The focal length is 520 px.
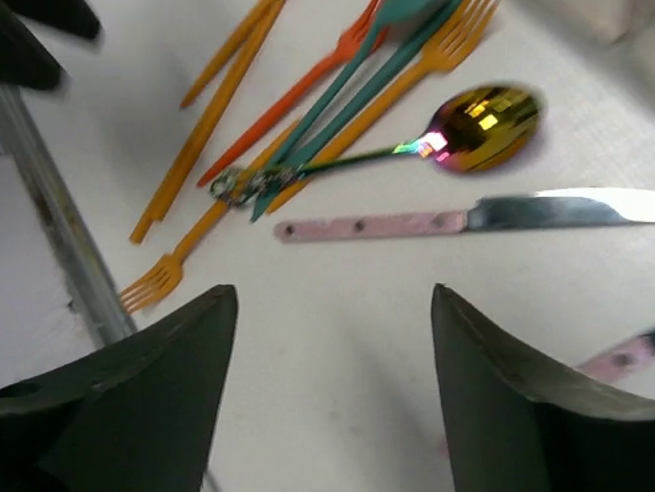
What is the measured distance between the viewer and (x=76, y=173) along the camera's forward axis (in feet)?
1.376

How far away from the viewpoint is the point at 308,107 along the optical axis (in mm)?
322

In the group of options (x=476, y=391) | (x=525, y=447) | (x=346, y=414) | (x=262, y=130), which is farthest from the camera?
(x=262, y=130)

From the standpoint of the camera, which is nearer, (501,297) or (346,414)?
(501,297)

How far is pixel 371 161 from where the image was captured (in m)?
0.301

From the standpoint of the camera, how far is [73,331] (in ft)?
1.326

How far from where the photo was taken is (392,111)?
297 mm

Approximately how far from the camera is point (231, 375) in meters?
0.340

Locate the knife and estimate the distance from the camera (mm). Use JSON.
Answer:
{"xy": [371, 226], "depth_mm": 298}

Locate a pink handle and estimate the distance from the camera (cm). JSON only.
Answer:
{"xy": [621, 361], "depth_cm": 23.5}

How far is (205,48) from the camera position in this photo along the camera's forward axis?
36.4 cm

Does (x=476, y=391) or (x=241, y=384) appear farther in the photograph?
(x=241, y=384)

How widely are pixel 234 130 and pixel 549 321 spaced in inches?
8.95

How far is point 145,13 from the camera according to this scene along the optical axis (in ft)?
1.288

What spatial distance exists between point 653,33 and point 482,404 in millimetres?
234

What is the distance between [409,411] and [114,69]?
33.0 cm

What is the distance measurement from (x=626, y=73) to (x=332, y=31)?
0.167m

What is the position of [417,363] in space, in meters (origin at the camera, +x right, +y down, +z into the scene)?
(0.050, 0.064, 0.283)

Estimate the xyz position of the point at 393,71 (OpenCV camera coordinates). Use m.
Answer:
(0.038, -0.100, 0.294)
